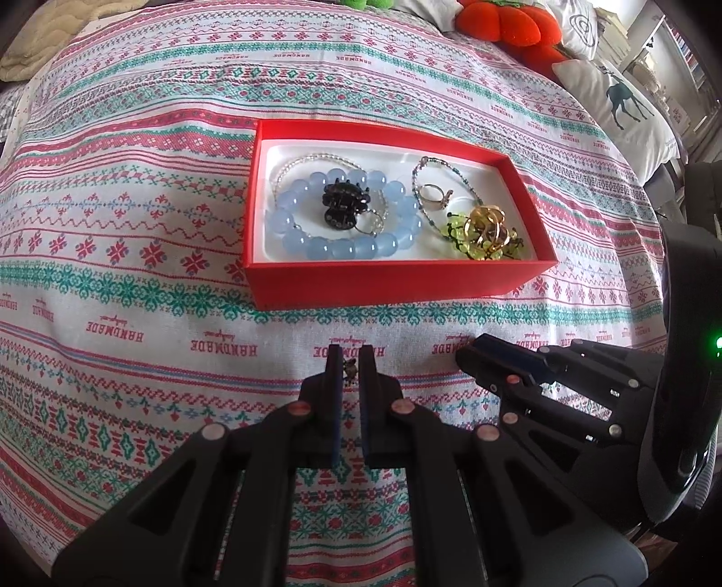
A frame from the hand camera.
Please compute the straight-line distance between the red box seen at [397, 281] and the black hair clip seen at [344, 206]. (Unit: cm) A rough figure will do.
It comes to 4 cm.
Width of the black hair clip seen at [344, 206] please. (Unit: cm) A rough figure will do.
Probably around 2 cm.
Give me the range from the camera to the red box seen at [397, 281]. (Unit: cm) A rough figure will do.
Depth: 13 cm.
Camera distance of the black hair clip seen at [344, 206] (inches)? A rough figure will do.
5 in from the camera.
